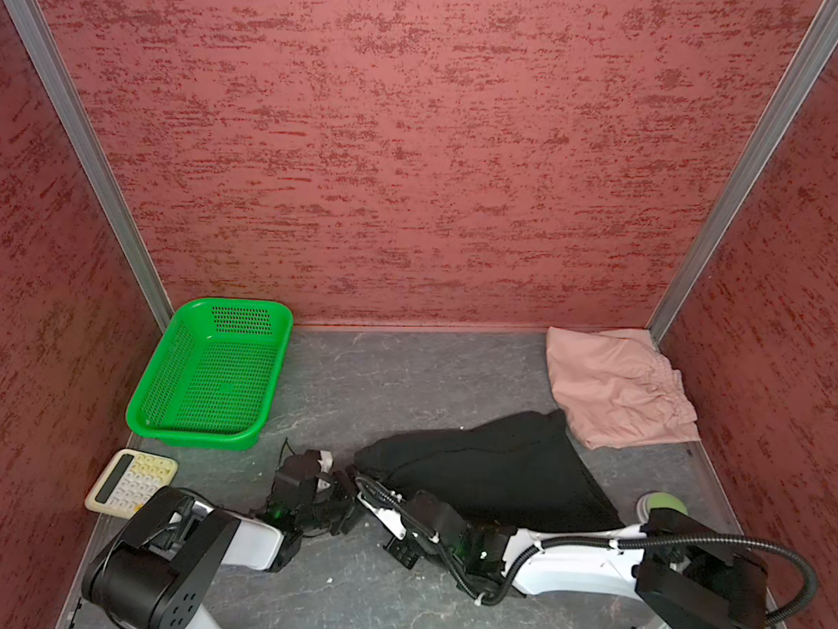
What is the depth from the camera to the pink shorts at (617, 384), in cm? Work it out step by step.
Real span ≈ 28.9 cm
Edges: (551, 390), (683, 379)
Apparent span = √((683 − 551)² + (390 − 379)²) = 132 px
Focal length ≈ 510 px
Depth = focal length × real span / apparent span = 510 × 28.9 / 132 = 111.7 cm
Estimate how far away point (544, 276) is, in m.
1.14
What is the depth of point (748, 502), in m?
0.95
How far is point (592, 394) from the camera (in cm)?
109.3
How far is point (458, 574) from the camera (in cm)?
63.7
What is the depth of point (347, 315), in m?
1.25
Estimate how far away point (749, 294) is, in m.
0.96
